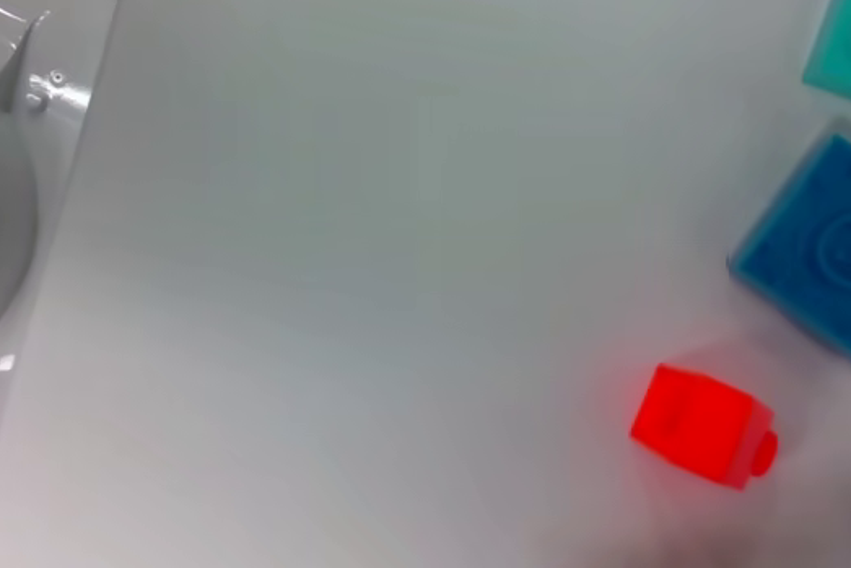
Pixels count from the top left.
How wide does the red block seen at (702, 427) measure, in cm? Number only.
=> 1.6
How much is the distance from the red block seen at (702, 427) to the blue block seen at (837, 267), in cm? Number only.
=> 4.6
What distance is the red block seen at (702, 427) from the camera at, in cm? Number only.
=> 16.2
